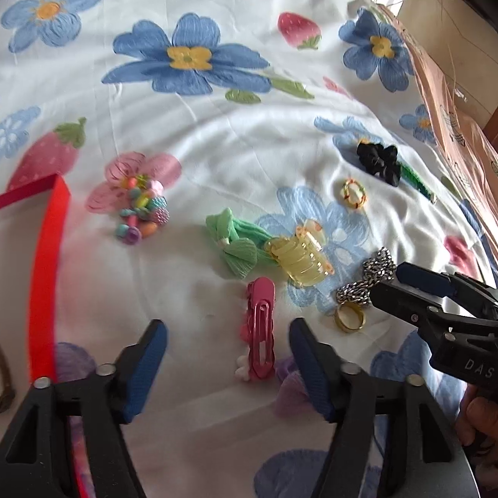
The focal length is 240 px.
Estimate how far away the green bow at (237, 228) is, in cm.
14.9
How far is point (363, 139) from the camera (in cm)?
26.4
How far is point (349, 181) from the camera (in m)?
0.202
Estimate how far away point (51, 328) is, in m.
0.111
